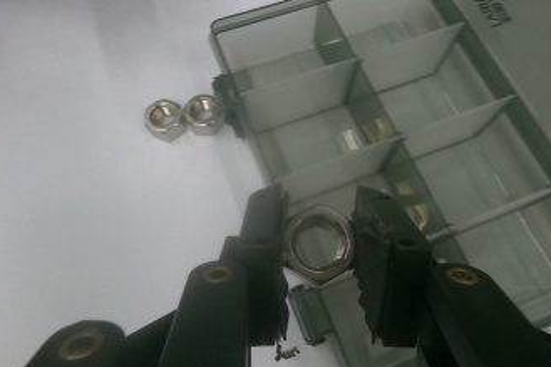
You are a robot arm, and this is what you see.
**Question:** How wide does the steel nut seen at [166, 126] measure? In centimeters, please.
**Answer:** 2.1 cm

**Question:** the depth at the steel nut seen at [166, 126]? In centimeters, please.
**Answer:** 21.1 cm

